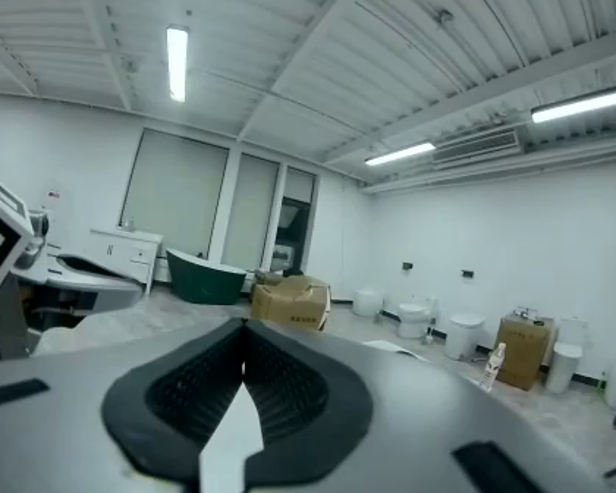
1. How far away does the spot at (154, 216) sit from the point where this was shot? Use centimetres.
Roughly 287.8 centimetres
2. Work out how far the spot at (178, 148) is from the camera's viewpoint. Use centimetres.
Roughly 293.2 centimetres
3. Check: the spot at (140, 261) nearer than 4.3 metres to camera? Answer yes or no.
Yes
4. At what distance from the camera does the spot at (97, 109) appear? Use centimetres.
Roughly 205.5 centimetres
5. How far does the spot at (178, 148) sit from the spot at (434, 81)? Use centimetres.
Roughly 361.3 centimetres
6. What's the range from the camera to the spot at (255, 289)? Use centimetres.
Roughly 286.6 centimetres
